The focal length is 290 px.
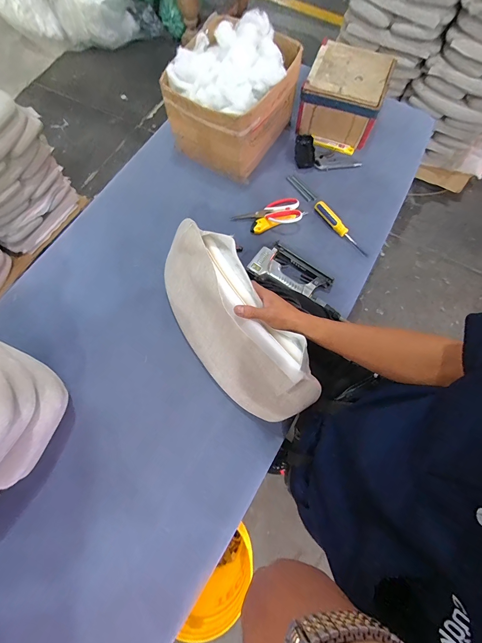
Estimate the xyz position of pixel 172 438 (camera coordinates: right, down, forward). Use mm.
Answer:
(-151, 258, 639)

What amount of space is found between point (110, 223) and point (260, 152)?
0.462m

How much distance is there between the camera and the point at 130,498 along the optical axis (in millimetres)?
591

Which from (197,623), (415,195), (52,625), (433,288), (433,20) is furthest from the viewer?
(415,195)

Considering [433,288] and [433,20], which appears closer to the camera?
[433,20]

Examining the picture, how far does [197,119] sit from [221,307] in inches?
20.59

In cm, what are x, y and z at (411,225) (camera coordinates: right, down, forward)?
(97.7, -54.9, 168.2)

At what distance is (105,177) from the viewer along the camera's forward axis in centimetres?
210.3

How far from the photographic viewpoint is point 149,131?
2072 mm

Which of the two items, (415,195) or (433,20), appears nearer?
(433,20)

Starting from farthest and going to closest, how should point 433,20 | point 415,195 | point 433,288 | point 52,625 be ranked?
point 415,195
point 433,288
point 433,20
point 52,625

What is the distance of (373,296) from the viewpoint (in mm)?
1566

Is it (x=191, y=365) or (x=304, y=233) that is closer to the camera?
(x=191, y=365)

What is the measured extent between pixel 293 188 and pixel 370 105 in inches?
10.64

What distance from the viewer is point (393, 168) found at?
0.863 metres

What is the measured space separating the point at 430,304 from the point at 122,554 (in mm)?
1655

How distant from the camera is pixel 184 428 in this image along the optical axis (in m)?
0.648

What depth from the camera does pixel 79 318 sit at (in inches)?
29.67

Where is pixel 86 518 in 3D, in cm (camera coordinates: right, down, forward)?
(-30.8, 39.2, 57.5)

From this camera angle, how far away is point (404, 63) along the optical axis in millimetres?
1355

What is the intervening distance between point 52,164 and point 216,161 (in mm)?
1092

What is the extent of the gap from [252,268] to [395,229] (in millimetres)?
1337

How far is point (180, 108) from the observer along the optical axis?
72.0cm
